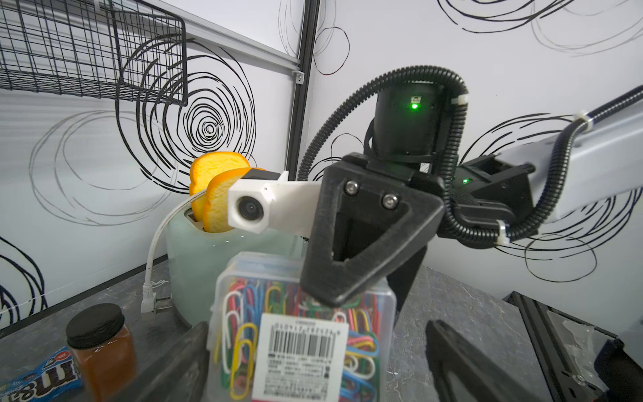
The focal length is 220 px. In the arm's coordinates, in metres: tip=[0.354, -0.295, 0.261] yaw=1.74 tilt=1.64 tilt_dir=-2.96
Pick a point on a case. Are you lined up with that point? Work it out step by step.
Case: at (299, 334)
Where the gripper would land if lowered straight down: (319, 330)
Error right in the image ≈ -0.009 m
Error up in the image ≈ -0.013 m
Image right, in the arm's axes = (cos(yaw), sin(yaw)) = (cos(1.74), sin(1.74)) = (-0.168, 0.986)
Image up, in the arm's axes = (-sin(yaw), cos(yaw)) = (-0.986, -0.168)
Move = error right × image right + error up × image up = -0.009 × (-0.168, 0.986) + (-0.013) × (-0.986, -0.168) = (0.014, -0.007) m
Goal = tip + move = (0.354, -0.295) + (0.014, -0.007) = (0.368, -0.302) m
Distance to move = √(0.014² + (-0.007)²) = 0.016 m
Lined up (within 0.02 m)? 0.016 < 0.02, so yes
